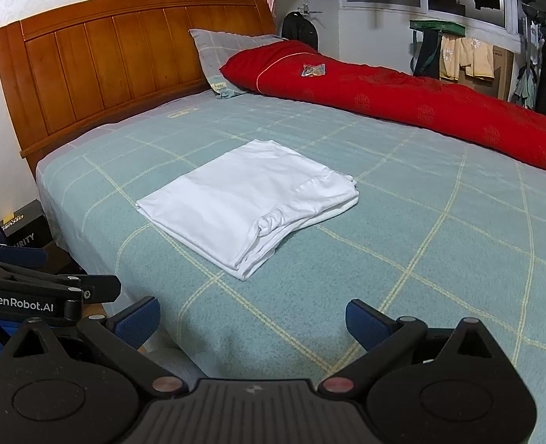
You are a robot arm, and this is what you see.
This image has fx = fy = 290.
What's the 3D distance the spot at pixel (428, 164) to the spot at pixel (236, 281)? 44.9 cm.
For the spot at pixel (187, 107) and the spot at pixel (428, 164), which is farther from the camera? The spot at pixel (187, 107).
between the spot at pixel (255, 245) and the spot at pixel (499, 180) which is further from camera The spot at pixel (499, 180).
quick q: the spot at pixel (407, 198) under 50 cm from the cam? Yes.
